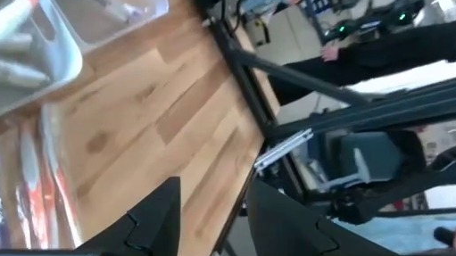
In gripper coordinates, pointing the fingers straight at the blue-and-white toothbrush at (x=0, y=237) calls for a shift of 0.169 m left and 0.104 m down.
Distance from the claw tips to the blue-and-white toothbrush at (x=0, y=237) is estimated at 0.225 m.
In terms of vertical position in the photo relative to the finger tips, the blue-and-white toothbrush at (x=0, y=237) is further down.
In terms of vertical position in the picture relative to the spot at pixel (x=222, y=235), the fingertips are further up.
